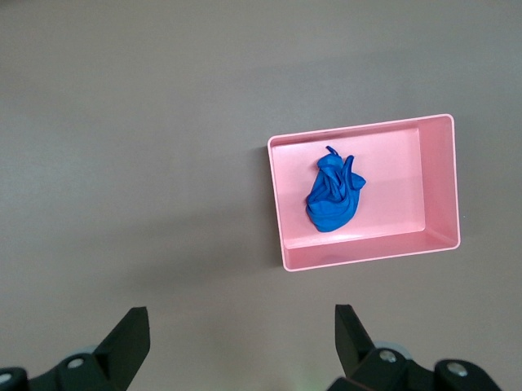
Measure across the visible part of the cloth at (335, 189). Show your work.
Actual size ≈ 15.6 cm
Endpoints: (322, 231), (346, 157)
Size in pixels = √((346 - 322)² + (231 - 157)²) = 78 px
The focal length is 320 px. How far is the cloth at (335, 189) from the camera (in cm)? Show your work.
Distance = focal length × actual size / size in pixels = 320 × 15.6 / 78 = 64.0 cm
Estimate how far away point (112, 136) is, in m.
0.621
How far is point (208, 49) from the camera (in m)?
0.601
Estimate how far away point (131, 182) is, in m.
0.633
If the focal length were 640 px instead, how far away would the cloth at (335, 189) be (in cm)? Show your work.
Distance = focal length × actual size / size in pixels = 640 × 15.6 / 78 = 128.0 cm
